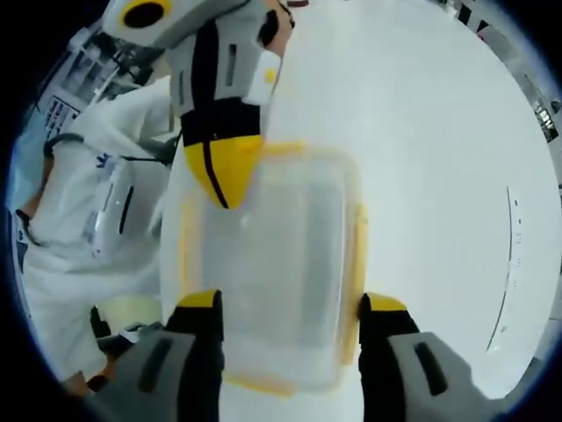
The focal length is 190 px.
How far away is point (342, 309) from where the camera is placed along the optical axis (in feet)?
0.57

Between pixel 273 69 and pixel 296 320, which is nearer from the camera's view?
pixel 273 69

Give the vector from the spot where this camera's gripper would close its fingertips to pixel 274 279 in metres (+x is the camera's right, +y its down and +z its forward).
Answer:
(-0.029, 0.016, 0.064)

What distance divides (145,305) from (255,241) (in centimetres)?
165.3

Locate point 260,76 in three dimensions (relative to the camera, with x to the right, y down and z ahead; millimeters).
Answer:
(-17, -75, 80)

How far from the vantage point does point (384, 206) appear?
0.599 ft

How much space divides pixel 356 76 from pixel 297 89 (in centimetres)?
9.9

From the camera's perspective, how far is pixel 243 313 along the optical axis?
0.19 meters

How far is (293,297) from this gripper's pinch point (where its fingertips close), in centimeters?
6.7

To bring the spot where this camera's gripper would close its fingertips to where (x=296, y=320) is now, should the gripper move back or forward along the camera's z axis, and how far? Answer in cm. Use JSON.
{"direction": "forward", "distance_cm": 5.2}

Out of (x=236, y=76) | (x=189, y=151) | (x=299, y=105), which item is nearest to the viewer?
(x=236, y=76)

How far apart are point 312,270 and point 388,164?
0.15m

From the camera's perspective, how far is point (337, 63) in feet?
0.73

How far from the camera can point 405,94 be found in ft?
0.64

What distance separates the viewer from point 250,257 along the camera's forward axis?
0.20 meters

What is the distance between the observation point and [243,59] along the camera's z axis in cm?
7.2

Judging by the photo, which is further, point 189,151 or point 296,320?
point 296,320

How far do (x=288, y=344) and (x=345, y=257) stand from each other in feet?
0.40

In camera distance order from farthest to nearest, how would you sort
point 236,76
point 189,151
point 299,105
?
1. point 299,105
2. point 189,151
3. point 236,76

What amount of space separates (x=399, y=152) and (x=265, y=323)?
0.26 metres

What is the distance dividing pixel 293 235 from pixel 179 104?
16.1cm

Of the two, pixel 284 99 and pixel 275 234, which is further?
pixel 284 99

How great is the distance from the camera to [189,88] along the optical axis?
0.08 m

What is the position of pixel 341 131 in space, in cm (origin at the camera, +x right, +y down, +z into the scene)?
(6.2, -10.0, 20.4)

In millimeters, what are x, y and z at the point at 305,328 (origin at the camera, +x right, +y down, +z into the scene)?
(16, 127, 177)

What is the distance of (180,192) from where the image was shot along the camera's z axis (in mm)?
233

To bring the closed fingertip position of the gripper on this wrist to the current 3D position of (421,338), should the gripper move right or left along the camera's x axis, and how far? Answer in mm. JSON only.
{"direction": "right", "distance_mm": 43}
